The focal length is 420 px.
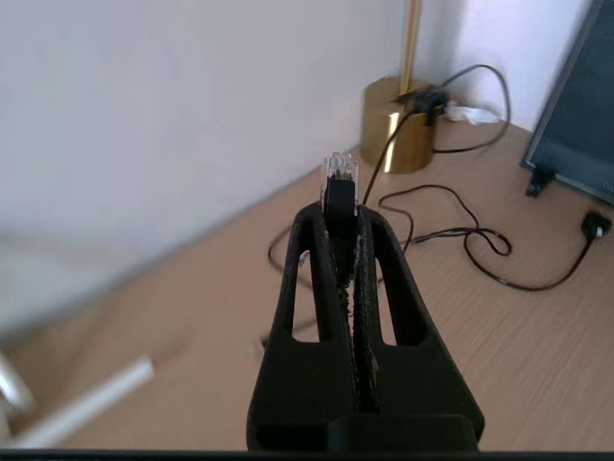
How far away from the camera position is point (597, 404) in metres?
0.382

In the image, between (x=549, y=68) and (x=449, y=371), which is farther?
(x=549, y=68)

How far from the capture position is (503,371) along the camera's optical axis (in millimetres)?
407

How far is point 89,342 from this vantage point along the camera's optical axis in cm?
43.6

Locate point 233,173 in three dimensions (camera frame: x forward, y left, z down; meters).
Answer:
(0.544, 0.096, -0.074)

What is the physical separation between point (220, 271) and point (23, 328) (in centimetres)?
21.4

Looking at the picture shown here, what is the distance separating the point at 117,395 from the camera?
1.295ft

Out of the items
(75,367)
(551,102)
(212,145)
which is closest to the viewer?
(75,367)

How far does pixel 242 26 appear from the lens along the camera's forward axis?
46.2 cm

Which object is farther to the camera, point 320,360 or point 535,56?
point 535,56

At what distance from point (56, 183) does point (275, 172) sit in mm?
288

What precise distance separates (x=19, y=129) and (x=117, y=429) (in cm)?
27.7

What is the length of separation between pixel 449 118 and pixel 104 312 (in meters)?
0.631

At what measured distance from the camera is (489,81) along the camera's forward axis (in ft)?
2.330

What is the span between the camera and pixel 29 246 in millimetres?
398

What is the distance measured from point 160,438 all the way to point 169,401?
0.109ft

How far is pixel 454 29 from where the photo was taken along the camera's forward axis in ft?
2.337

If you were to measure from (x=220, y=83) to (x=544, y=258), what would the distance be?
440mm

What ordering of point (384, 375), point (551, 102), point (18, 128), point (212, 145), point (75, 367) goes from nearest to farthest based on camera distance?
point (384, 375) < point (18, 128) < point (75, 367) < point (212, 145) < point (551, 102)

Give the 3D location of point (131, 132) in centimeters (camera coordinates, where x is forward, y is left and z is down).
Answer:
(42.2, 17.9, -9.9)

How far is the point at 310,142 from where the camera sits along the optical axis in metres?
0.628

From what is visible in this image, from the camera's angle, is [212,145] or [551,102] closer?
[212,145]

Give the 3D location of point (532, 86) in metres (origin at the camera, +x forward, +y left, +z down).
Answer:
(0.665, -0.357, -0.228)
